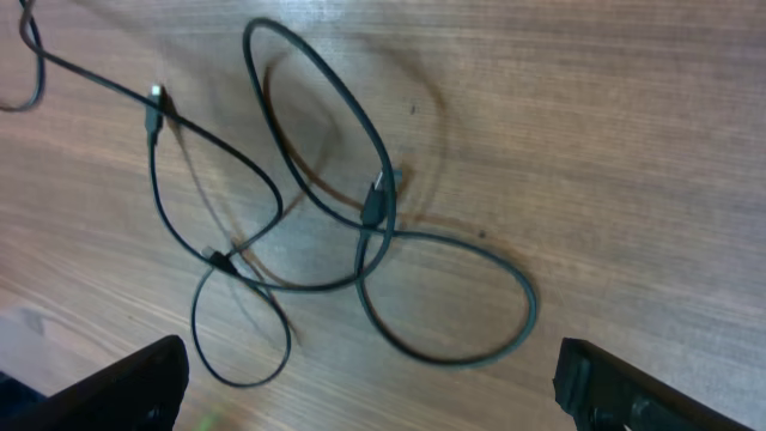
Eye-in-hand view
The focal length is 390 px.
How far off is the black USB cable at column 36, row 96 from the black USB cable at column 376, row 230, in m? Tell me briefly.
I'd say 0.310 metres.
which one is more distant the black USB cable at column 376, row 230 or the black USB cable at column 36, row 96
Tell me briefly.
Probably the black USB cable at column 36, row 96.
